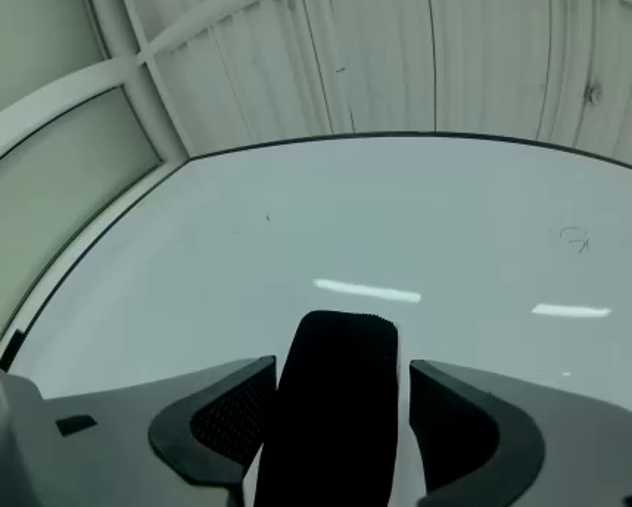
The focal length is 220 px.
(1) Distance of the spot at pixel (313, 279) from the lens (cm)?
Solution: 17.0
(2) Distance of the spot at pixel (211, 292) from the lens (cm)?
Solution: 18.4
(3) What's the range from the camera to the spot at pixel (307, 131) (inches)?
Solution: 57.4
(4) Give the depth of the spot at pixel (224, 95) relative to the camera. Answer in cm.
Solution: 143.2
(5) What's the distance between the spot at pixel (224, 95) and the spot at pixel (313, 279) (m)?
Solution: 1.892
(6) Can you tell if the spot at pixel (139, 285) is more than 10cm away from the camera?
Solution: yes
